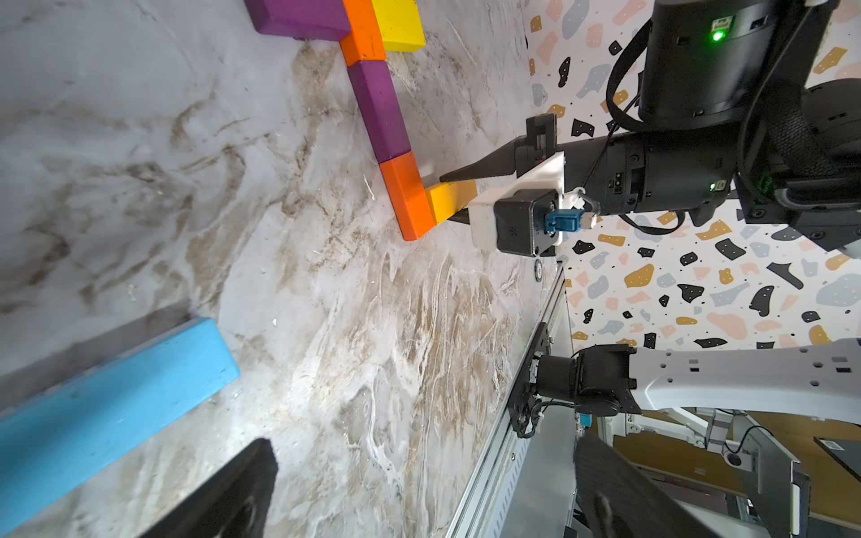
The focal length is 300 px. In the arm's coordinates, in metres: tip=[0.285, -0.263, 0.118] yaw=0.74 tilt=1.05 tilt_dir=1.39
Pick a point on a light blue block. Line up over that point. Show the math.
Light blue block: pixel (106, 396)
Where the gripper would land: (260, 394)
Gap right in the picture ≈ -0.059 m
Gap up in the picture ≈ 0.014 m
Picture right, in the arm's axes = (cos(yaw), sin(yaw)) = (cos(0.74), sin(0.74)) = (0.738, 0.674)
Picture up, in the arm's axes = (-sin(yaw), cos(yaw)) = (-0.674, 0.738)
Move = gap right * picture right + gap up * picture up = -0.059 * (0.738, 0.674) + 0.014 * (-0.674, 0.738) = (-0.053, -0.029) m
New position = tip + move = (0.285, -0.263) + (-0.053, -0.029) = (0.232, -0.292) m
Distance to move = sqrt((-0.053)^2 + (-0.029)^2) = 0.060 m
Already lined up (within 0.02 m)? 0.060 >= 0.02, so no
